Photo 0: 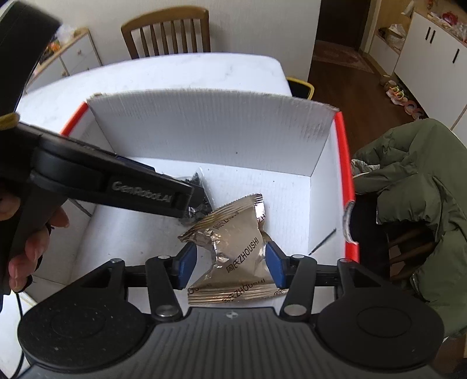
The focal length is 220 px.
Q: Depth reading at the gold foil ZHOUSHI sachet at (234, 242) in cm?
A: Estimated at 18.3 cm.
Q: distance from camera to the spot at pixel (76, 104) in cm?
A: 39.0 cm.
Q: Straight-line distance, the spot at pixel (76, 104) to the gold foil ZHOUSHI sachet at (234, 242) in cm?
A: About 49.4 cm.
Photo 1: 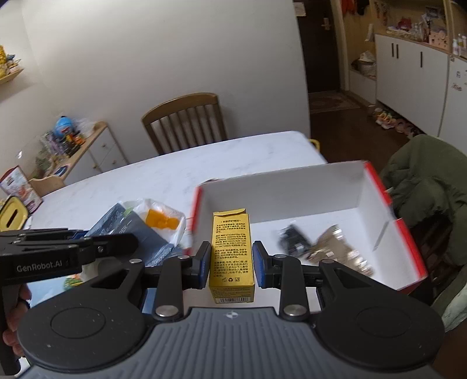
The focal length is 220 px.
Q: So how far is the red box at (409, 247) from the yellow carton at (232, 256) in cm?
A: Just about 21.8 cm.
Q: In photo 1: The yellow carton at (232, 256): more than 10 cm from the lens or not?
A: Yes
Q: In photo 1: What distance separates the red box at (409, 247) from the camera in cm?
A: Looks like 19.0 cm.
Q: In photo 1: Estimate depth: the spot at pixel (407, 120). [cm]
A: The depth is 159.1 cm.
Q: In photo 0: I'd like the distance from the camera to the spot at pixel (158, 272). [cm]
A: 8.0 cm or so.
